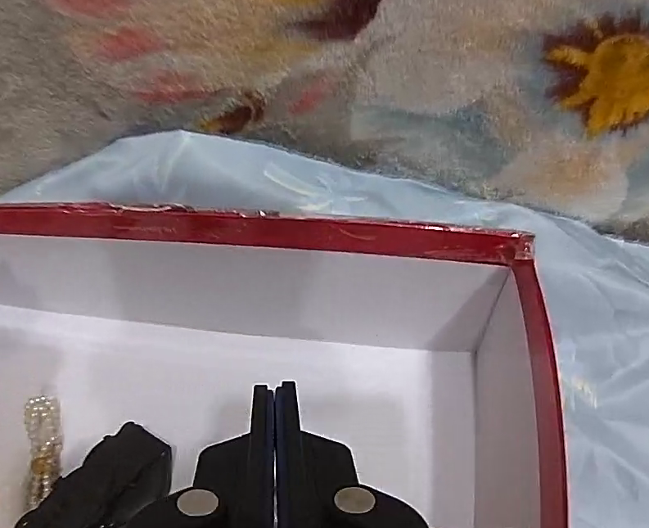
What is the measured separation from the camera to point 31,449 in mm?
219

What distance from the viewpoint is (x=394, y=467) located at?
8.68 inches

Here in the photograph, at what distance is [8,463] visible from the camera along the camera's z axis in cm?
21.7

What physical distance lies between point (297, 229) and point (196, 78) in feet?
0.312

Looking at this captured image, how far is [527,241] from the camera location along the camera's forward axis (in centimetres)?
18.8

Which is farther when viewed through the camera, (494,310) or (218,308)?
(218,308)

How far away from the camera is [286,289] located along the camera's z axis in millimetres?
232

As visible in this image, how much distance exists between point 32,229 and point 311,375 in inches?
6.30

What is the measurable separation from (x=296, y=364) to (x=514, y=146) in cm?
15.8

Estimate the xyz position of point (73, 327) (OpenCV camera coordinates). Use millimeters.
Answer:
(-149, 38, 274)

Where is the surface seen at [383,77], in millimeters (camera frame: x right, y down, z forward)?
(28, -86, 222)

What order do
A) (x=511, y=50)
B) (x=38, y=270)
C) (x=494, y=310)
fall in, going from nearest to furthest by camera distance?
(x=511, y=50), (x=494, y=310), (x=38, y=270)

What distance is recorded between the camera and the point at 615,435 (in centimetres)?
21.8

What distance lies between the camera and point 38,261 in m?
0.241

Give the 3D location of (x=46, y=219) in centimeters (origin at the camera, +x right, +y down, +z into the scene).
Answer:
(-13.2, -2.2, 21.6)

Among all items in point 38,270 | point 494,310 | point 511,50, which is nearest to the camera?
point 511,50

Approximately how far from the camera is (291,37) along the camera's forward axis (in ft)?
0.675

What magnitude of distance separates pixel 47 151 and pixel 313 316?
0.661 feet

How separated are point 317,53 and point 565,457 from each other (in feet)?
0.613

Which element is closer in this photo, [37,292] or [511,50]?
[511,50]

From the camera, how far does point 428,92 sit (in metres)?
0.227

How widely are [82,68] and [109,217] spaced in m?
0.089

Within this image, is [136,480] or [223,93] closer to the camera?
[136,480]
